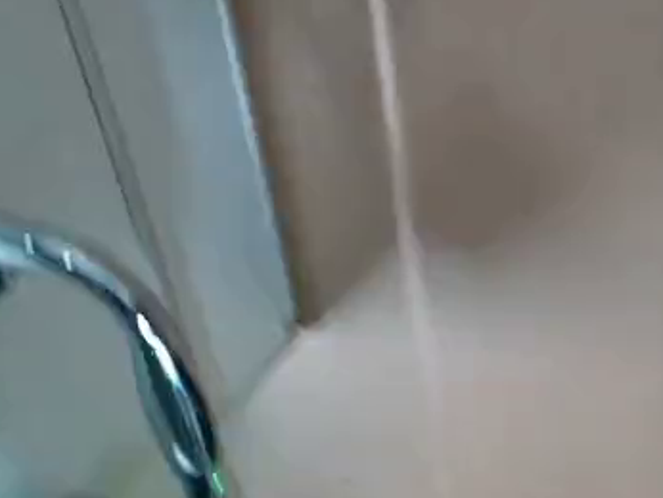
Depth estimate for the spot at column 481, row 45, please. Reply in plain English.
Somewhere near 0.29 m.

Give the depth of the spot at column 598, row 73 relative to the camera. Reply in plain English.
Its depth is about 0.27 m.

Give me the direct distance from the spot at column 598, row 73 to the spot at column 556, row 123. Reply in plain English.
0.03 m

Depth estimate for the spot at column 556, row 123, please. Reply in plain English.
I'd estimate 0.29 m.

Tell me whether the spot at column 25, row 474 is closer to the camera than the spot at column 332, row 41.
yes

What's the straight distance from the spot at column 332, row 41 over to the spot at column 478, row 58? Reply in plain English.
Close to 0.07 m.

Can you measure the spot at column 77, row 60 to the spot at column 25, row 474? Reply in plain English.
Looks like 0.15 m.

